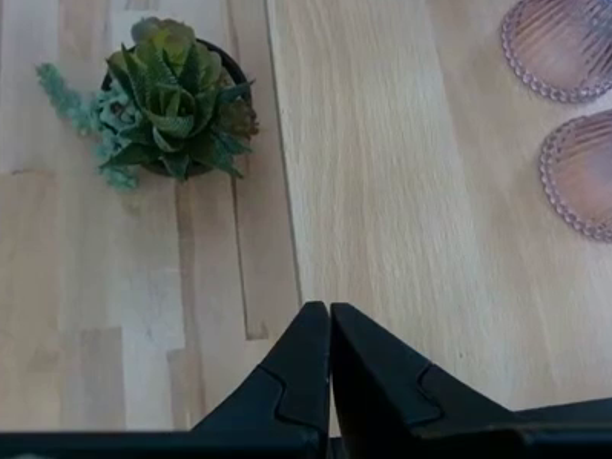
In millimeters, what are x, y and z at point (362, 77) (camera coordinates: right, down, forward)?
(29, -78, 261)

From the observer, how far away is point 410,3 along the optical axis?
278 mm

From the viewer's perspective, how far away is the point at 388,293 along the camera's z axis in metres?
0.229

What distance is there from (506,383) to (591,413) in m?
0.034

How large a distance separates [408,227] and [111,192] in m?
0.242

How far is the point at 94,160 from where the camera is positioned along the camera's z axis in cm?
38.1

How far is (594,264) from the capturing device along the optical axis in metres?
0.248

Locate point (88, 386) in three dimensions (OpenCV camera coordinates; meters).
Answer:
(-0.151, 0.109, 0.336)

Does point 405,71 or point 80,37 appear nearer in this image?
point 405,71

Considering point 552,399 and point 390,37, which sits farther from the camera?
point 390,37

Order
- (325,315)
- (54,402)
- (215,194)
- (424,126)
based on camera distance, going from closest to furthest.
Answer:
(325,315) → (424,126) → (54,402) → (215,194)

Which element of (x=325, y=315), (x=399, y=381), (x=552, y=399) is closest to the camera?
(x=399, y=381)

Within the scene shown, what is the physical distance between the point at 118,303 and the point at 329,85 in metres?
0.218

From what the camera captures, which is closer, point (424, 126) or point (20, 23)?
point (424, 126)

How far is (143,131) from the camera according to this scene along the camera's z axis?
0.308 m

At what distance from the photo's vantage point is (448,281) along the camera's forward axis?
0.770 feet

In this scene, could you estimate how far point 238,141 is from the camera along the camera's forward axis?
0.313 m

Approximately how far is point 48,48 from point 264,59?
17.6 cm

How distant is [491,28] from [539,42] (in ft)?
0.097

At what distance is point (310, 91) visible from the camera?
0.837 ft

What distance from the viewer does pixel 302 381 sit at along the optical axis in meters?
0.069

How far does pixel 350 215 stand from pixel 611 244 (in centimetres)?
13.4

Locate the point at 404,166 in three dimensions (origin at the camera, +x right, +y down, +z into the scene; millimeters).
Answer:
(49, -31, 249)
